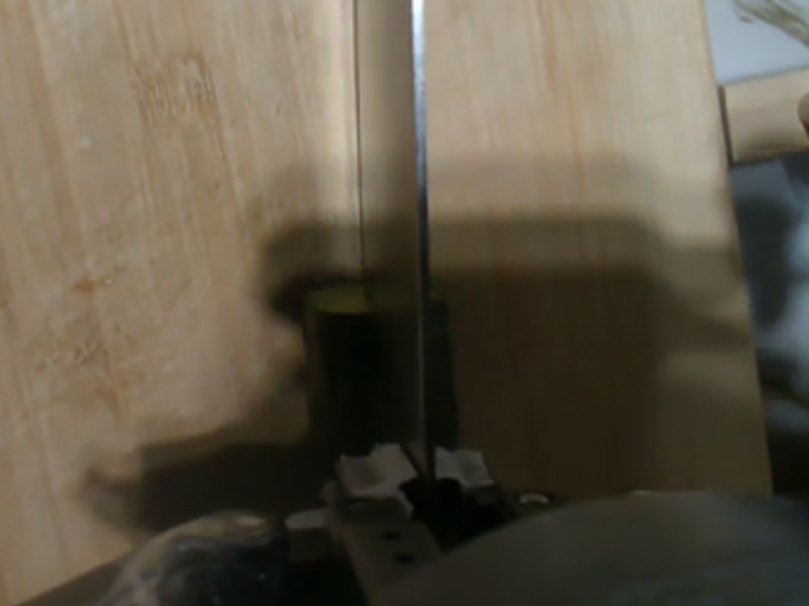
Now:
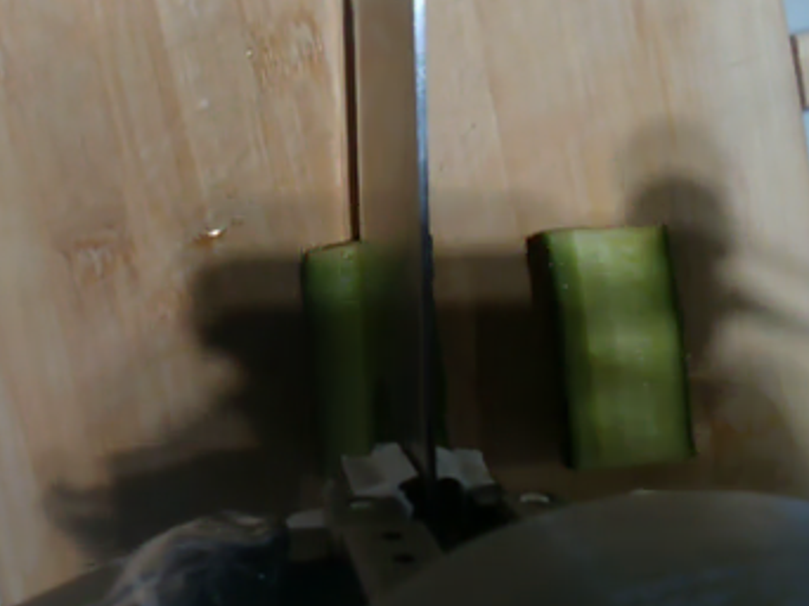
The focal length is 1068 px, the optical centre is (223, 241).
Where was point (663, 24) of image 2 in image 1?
[577, 72]
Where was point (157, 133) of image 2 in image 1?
[36, 173]
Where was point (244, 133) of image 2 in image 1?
[128, 175]
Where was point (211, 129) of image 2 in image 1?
[94, 170]
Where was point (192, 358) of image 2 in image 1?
[71, 408]
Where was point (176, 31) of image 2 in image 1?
[57, 67]
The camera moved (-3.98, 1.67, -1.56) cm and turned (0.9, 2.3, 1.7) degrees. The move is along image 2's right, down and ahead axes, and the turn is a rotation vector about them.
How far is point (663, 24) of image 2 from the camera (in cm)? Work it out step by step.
In image 1: (577, 72)
Lens distortion: small
Without the rotation = (577, 72) rotated by (-0.9, -2.3, -1.7) degrees = (524, 81)
Disparity in x = 524 - 663 = -139 px
Pixels from centre = 524 - 223 = 301 px
Depth = (focal length × move right - pixels from centre × move ahead) / disparity = (1068 × (-3.98) - 301 × (-1.56)) / (-139) = (-4250.64 - (-469.56)) / (-139) = -3781.08 / (-139) = 27.2 cm
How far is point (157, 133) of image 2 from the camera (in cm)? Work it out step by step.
In image 1: (36, 173)
Lens distortion: small
Without the rotation = (36, 173) rotated by (-0.9, -2.3, -1.7) degrees = (-10, 196)
Disparity in x = -10 - 157 = -167 px
Pixels from centre = -10 - 223 = -233 px
Depth = (focal length × move right - pixels from centre × move ahead) / disparity = (1068 × (-3.98) - (-233) × (-1.56)) / (-167) = (-4250.64 - 363.48) / (-167) = -4614.12 / (-167) = 27.6 cm
